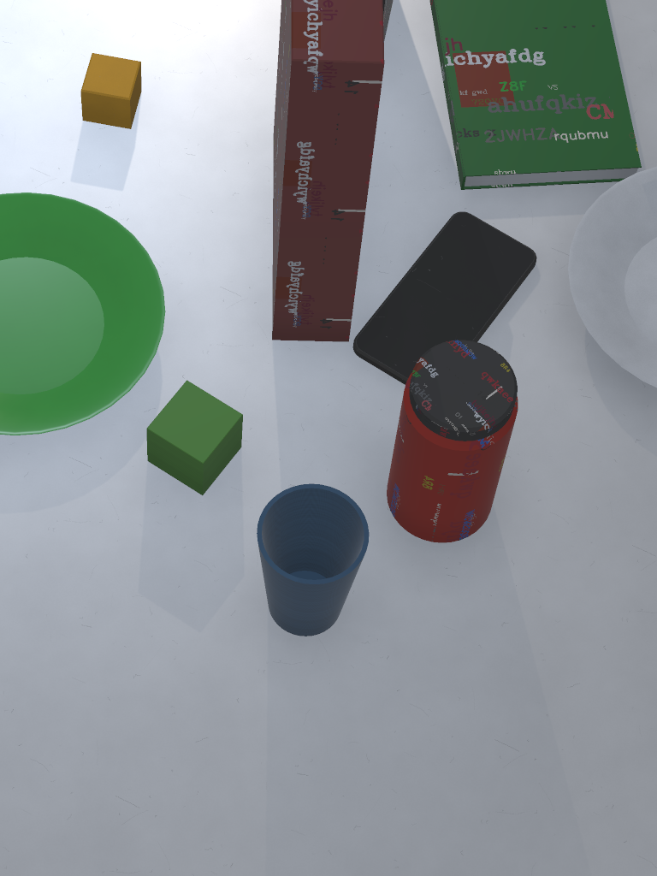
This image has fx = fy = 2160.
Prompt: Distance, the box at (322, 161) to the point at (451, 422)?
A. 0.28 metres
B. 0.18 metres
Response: B

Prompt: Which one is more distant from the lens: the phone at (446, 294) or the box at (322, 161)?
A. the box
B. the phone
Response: B

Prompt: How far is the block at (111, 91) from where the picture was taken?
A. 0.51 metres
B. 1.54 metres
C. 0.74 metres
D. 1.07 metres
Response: B

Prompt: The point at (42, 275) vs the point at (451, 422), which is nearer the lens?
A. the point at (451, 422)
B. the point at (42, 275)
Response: A

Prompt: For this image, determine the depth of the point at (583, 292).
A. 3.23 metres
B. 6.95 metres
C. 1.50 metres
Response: C

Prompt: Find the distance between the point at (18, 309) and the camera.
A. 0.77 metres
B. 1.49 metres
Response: B

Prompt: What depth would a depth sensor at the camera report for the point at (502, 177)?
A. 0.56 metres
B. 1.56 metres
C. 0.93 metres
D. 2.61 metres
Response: B

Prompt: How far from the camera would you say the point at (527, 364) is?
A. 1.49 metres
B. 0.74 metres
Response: A

